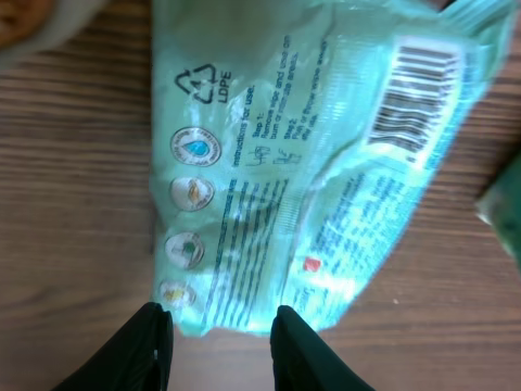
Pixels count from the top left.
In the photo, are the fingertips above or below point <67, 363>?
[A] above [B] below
[A] above
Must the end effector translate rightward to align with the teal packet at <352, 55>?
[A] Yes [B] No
[A] Yes
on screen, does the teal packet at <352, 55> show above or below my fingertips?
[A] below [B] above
[B] above
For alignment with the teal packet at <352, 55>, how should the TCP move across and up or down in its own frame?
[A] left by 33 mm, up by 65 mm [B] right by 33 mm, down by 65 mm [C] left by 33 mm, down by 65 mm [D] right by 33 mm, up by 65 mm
[D] right by 33 mm, up by 65 mm
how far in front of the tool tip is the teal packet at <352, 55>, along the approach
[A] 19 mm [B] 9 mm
[A] 19 mm
